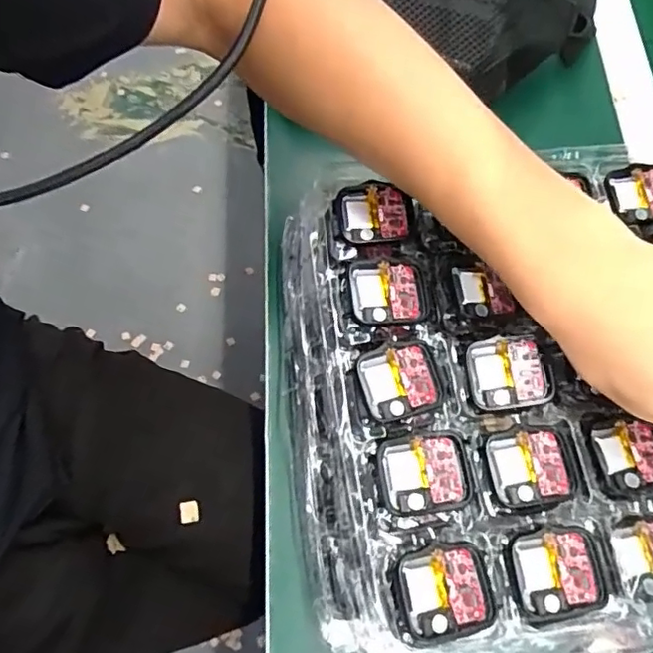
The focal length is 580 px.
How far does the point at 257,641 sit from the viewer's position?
0.982 m

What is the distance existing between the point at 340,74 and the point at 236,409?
0.328m

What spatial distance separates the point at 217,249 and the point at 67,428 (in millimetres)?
792

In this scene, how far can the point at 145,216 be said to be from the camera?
124.0 cm

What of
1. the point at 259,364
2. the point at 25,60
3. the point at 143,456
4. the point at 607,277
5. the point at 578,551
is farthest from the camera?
the point at 259,364

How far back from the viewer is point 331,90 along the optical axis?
28.1 cm

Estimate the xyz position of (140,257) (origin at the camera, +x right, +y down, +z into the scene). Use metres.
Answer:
(-0.391, -0.146, 1.216)

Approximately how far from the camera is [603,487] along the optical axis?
28.6 cm

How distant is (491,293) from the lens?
322 millimetres

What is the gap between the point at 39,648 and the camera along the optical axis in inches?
17.76

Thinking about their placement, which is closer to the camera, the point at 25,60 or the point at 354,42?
the point at 354,42

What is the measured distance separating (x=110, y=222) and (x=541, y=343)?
1.116m

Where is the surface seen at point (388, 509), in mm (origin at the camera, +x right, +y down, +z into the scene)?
(30, 89, 281)

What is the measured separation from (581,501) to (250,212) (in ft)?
3.453

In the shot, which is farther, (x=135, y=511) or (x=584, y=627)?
(x=135, y=511)

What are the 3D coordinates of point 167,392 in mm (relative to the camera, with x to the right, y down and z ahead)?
(-144, 60, 522)

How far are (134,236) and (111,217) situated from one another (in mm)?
67

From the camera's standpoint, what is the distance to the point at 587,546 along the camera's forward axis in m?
0.275

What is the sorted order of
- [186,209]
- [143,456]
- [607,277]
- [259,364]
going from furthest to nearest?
[186,209], [259,364], [143,456], [607,277]

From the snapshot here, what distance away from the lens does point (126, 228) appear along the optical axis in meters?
1.231

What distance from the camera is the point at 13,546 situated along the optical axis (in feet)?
1.492

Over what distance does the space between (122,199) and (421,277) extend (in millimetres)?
1080
